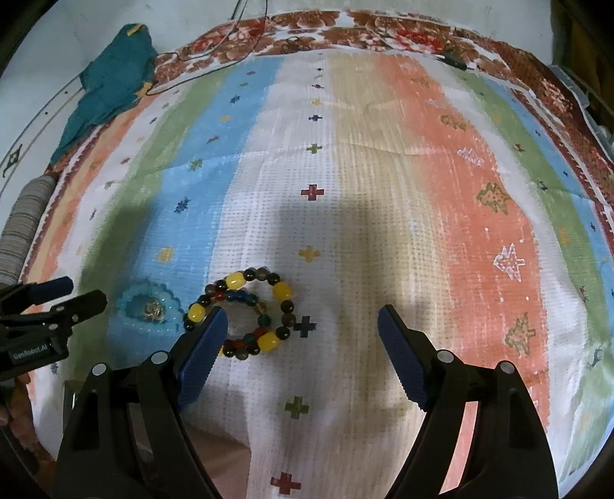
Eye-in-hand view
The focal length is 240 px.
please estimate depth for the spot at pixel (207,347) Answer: ~0.085 m
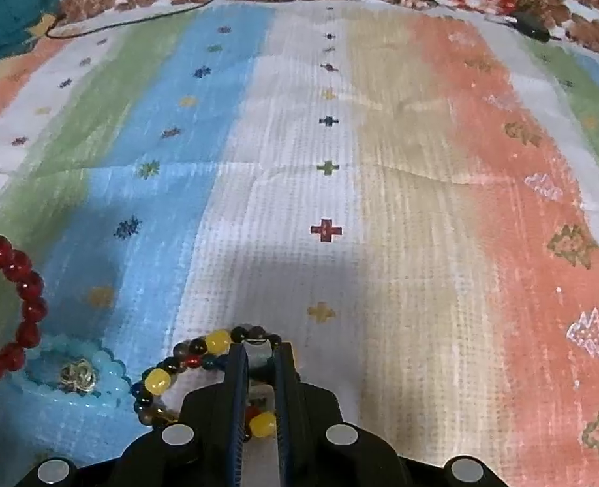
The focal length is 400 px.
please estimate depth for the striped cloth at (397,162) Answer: ~0.307 m
